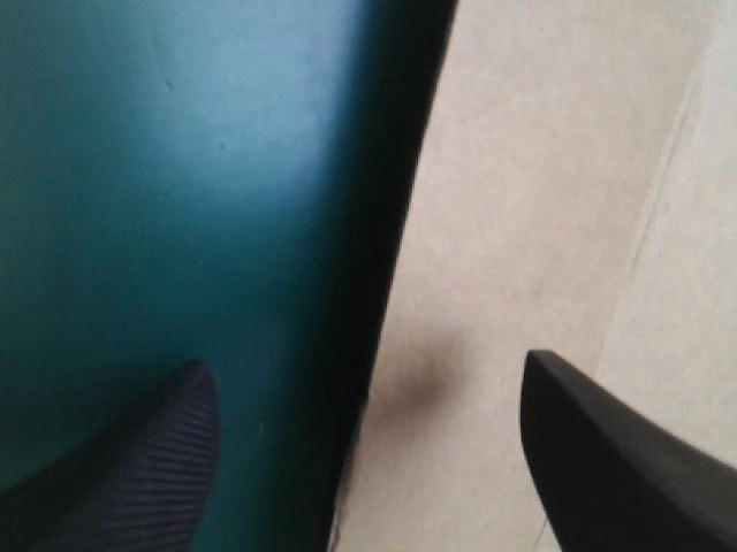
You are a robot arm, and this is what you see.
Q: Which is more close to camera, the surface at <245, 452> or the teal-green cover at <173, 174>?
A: the teal-green cover at <173, 174>
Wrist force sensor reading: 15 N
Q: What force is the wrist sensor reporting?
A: 15 N
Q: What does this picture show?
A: A blurry close-up of a smooth teal surface beside a beige one, with two dark, ridged gripper fingers at the bottom.
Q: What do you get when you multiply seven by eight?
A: Seven multiplied by eight is 56.
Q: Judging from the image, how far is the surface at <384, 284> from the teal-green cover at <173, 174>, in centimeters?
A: 5.9 cm
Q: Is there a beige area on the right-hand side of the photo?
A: Yes, there is
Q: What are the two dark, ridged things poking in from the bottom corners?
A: Gripper fingers
